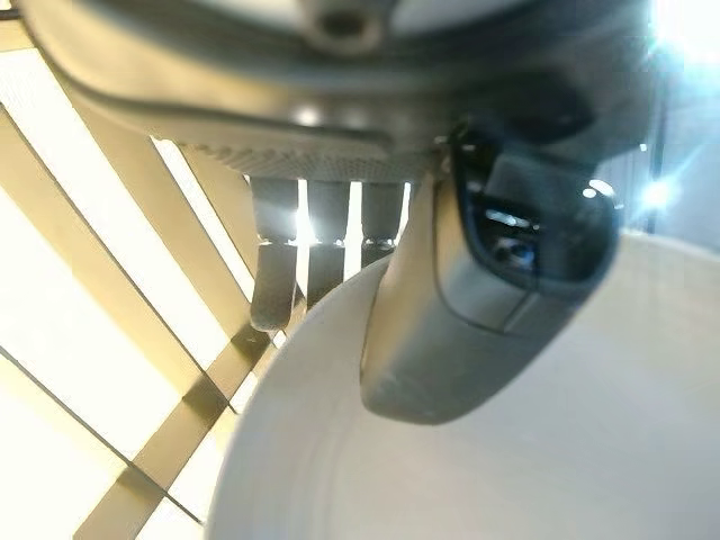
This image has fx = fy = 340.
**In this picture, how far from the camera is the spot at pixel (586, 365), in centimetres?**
11.7 centimetres.

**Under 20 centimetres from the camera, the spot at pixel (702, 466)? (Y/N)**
Y

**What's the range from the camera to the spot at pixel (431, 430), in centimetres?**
Its depth is about 10.9 centimetres.

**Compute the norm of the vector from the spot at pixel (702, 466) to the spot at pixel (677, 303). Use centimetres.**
I get 5.2 centimetres.

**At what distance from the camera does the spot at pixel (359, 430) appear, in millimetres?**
Somewhere near 104 millimetres.

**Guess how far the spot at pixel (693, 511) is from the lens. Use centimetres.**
Estimated at 10.6 centimetres.

